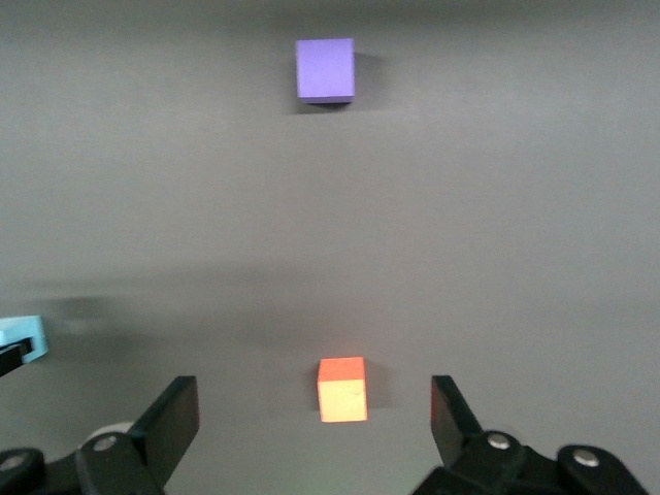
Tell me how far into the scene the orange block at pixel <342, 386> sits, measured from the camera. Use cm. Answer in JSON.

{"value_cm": 53.5}

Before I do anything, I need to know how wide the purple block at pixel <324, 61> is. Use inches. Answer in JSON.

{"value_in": 2.5}

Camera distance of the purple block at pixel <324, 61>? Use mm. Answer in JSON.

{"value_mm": 443}

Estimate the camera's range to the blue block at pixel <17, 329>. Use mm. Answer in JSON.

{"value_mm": 550}

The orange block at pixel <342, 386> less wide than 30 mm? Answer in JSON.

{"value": false}

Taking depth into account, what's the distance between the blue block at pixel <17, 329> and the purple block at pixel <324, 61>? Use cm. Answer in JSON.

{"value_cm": 54.7}

